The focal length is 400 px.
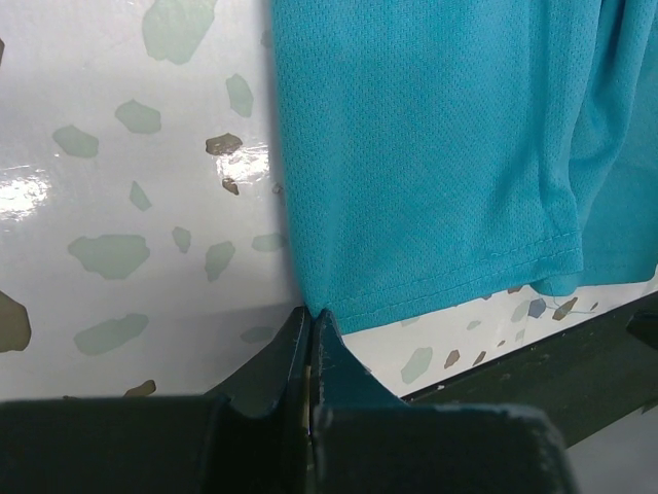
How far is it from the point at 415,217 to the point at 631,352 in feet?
0.787

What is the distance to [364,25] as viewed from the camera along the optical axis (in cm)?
11.7

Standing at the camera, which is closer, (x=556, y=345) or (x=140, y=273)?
(x=140, y=273)

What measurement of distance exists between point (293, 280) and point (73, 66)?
0.087 metres

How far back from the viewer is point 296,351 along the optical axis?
99 millimetres

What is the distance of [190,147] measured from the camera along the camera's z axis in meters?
0.112

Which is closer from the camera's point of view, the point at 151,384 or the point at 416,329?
the point at 151,384

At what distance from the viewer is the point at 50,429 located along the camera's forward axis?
0.031 m

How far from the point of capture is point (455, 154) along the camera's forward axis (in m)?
0.146

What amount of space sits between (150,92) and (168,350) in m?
0.080

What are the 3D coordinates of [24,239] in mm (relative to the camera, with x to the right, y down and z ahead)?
(-81, -3, 103)

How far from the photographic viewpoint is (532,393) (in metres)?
0.242

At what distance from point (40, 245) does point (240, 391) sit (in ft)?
0.240

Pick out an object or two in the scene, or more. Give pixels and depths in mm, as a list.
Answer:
- shirt [432, 154]: 143 mm

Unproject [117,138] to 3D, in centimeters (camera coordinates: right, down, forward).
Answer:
(-5.7, -2.9, 10.4)

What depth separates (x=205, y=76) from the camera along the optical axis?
107mm

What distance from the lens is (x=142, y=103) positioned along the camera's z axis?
10.3cm

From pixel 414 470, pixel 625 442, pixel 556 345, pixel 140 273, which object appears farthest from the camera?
pixel 625 442
